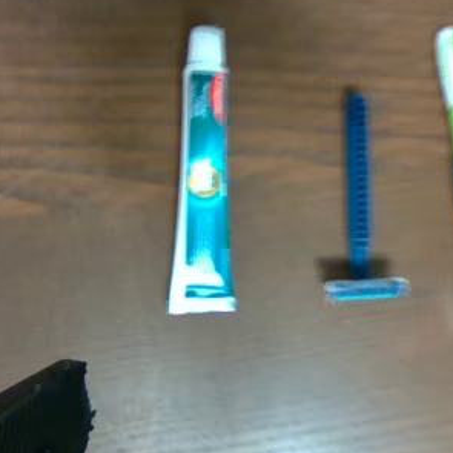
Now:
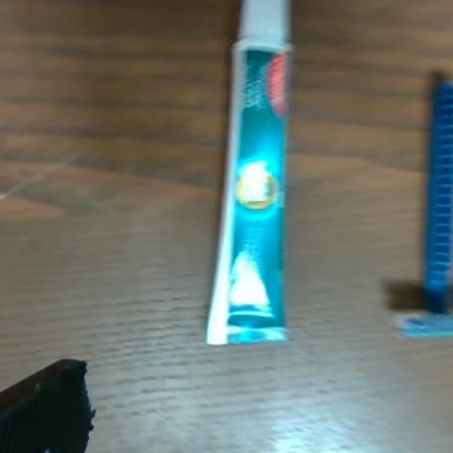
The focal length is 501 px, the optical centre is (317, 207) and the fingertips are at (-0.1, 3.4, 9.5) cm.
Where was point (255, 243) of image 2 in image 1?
[206, 226]
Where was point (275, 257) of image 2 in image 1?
[223, 237]
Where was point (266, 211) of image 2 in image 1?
[213, 198]
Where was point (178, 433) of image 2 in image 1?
[147, 394]
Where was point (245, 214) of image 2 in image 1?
[196, 202]
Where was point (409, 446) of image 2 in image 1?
[346, 400]
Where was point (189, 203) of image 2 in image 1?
[151, 198]
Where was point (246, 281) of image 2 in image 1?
[199, 258]
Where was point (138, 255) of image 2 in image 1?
[110, 243]
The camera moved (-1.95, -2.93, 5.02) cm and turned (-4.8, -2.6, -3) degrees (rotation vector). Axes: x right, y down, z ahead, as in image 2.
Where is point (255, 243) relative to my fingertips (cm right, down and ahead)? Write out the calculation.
In image 1: (206, 226)
Lens distortion: small
Corrected for the turn = (206, 226) rotated by (4.8, 2.6, 3) degrees = (230, 179)
Parallax in y = 179 - 243 = -64 px
Pixels from centre = 179 - 207 = -28 px
Depth = (focal length × move down - pixels from centre × move ahead) / parallax = (501 × (-2.93) - (-28) × 5.02) / (-64) = (-1467.93 - (-140.56)) / (-64) = -1327.37 / (-64) = 20.7 cm
Right of the camera = (x - centre x) × depth / focal length = (255 - 317) × 20.7 / 501 = -2.6 cm
Down from the camera = (y - centre y) × depth / focal length = (243 - 207) × 20.7 / 501 = 1.5 cm
Offset = (right, down, depth) - fingertips = (-2.6, 1.5, 20.7) - (-0.1, 3.4, 9.5) = (-2.5, -1.9, 11.2) cm
Between the fingers? no
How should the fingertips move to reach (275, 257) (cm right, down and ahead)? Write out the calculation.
In image 1: (223, 237)
Lens distortion: small
Corrected for the turn = (223, 237) rotated by (4.8, 2.6, 3) degrees = (246, 191)
Parallax in y = 191 - 257 = -66 px
Pixels from centre = 191 - 207 = -16 px
Depth = (focal length × move down - pixels from centre × move ahead) / parallax = (501 × (-2.93) - (-16) × 5.02) / (-66) = (-1467.93 - (-80.32)) / (-66) = -1387.61 / (-66) = 21.0 cm
Right of the camera = (x - centre x) × depth / focal length = (275 - 317) × 21.0 / 501 = -1.8 cm
Down from the camera = (y - centre y) × depth / focal length = (257 - 207) × 21.0 / 501 = 2.1 cm
Offset = (right, down, depth) - fingertips = (-1.8, 2.1, 21.0) - (-0.1, 3.4, 9.5) = (-1.7, -1.3, 11.5) cm
Between the fingers? no
